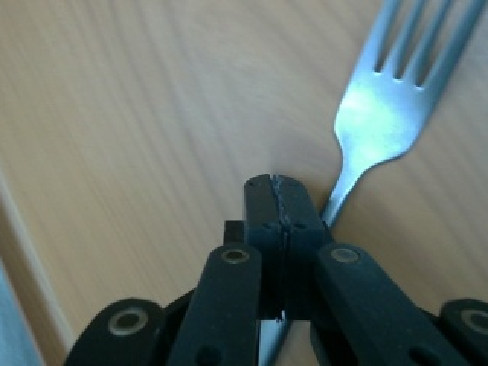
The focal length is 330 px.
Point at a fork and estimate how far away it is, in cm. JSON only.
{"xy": [395, 89], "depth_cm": 9.5}
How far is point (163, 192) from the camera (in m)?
0.13
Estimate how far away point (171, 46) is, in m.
0.12
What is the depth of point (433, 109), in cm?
9.2
